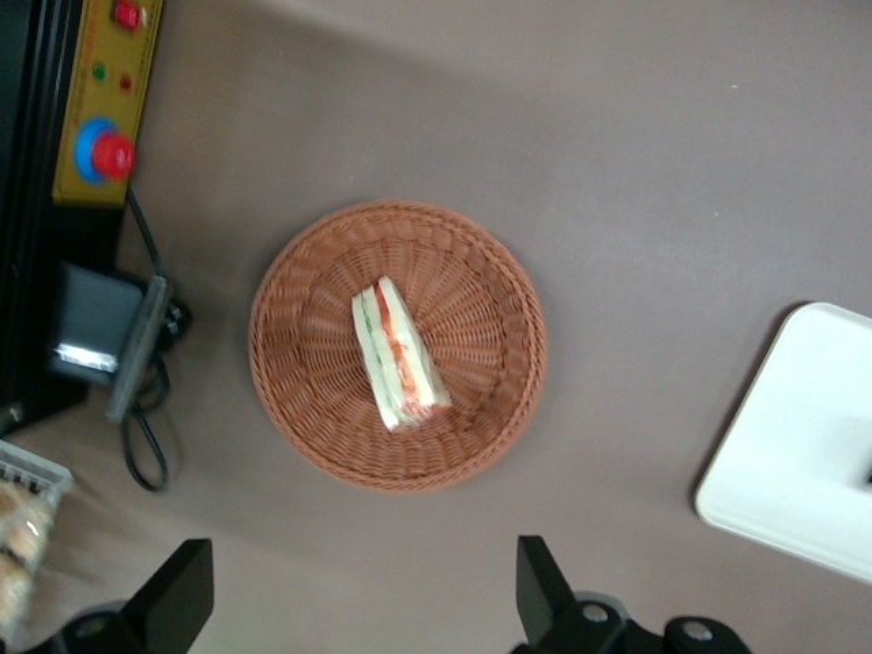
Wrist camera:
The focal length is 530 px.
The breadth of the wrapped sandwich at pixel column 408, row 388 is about 6 cm.
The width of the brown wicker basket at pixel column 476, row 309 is 29 cm.
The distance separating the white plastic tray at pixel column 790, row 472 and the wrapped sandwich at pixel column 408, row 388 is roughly 44 cm.
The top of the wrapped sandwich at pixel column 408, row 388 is 13 cm above the table.
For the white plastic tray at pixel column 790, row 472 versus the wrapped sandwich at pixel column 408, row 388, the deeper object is the white plastic tray.
